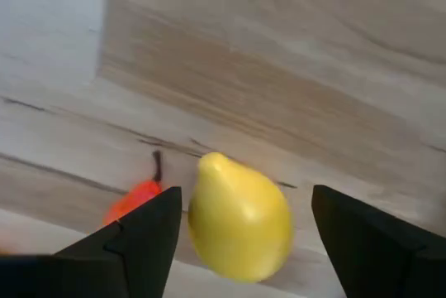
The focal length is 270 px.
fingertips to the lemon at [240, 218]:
1.1 centimetres.
